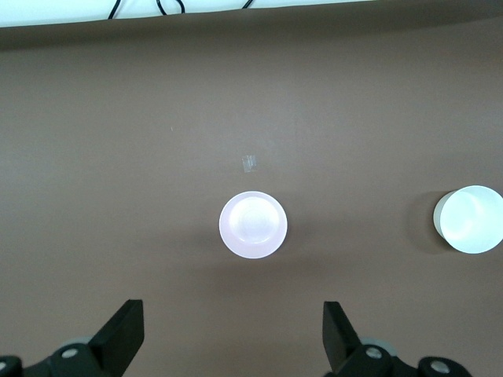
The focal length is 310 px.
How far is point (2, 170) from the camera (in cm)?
58.3
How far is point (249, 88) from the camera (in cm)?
55.9
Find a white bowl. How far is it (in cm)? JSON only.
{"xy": [470, 219], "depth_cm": 55.7}
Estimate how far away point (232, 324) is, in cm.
59.0
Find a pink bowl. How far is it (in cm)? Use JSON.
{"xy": [253, 225], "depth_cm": 57.5}
